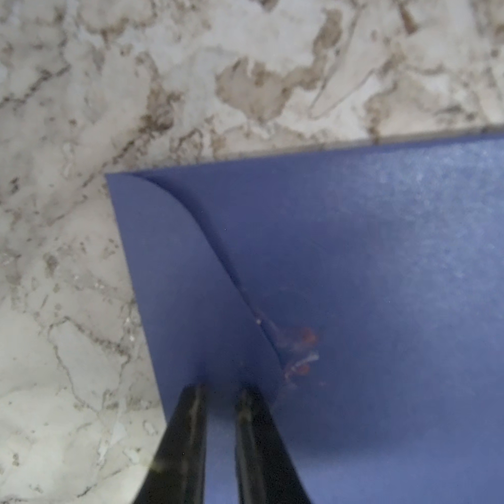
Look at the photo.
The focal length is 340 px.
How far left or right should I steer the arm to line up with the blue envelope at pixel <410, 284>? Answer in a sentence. Seen from the wrist camera, the blue envelope at pixel <410, 284> is offset from the fingertips by 4.1cm right.
